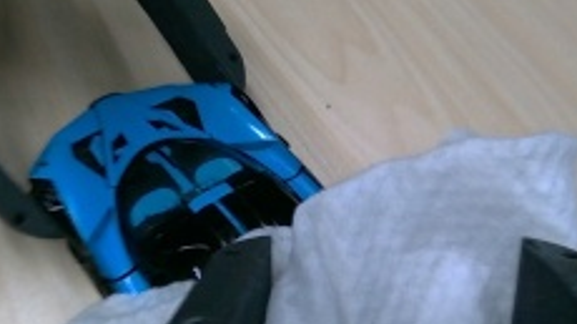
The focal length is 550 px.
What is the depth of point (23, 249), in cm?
15.7
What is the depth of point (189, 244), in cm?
13.6
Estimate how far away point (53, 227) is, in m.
0.144
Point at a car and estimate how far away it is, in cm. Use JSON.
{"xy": [169, 172], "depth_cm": 14.8}
